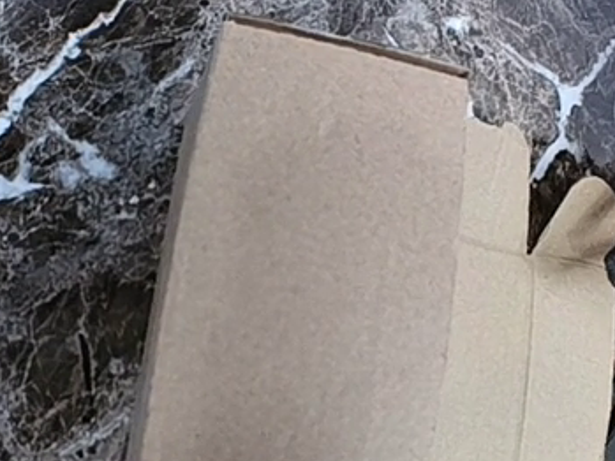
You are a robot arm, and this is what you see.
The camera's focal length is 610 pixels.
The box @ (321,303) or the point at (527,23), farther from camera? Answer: the point at (527,23)
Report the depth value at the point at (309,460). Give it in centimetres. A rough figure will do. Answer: 9 cm
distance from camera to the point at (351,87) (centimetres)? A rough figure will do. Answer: 11 cm
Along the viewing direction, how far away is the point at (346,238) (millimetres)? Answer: 102 mm
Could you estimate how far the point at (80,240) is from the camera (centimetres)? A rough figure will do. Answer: 17 cm
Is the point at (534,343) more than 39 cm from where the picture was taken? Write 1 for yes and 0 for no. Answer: 0
